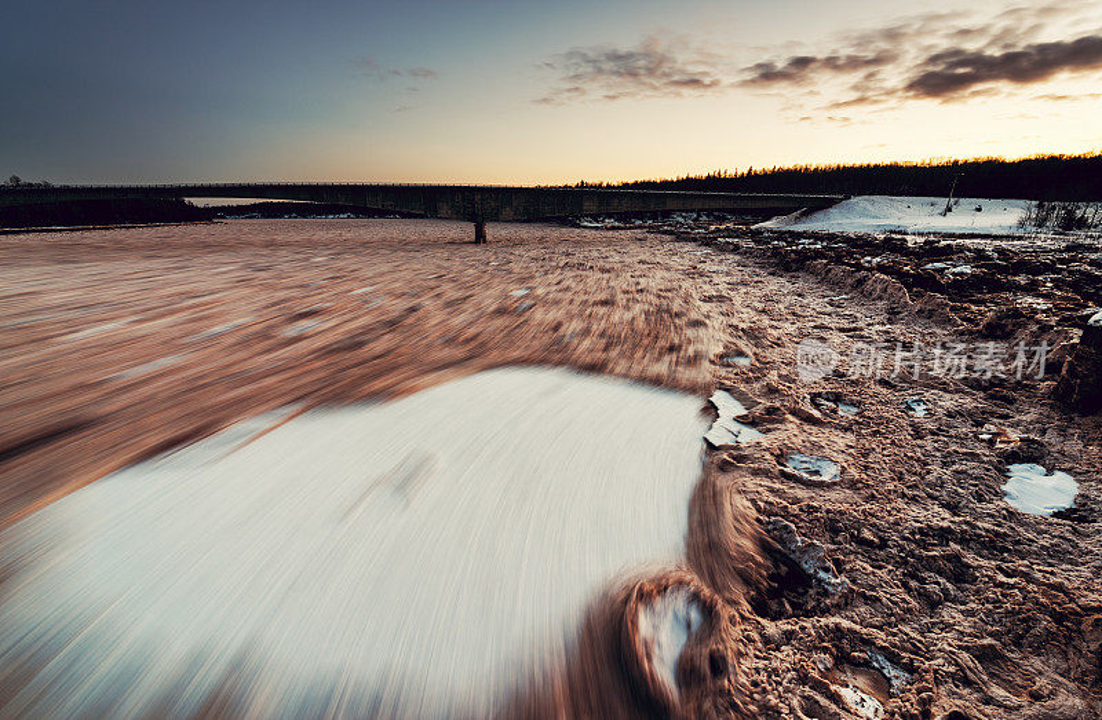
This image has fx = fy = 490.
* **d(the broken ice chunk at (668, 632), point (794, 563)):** 2.4ft
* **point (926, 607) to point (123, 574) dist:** 11.5ft
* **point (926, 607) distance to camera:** 6.9ft
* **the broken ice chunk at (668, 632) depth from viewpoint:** 6.7ft
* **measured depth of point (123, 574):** 7.0ft
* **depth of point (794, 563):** 7.6ft
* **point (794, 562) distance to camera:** 7.6ft
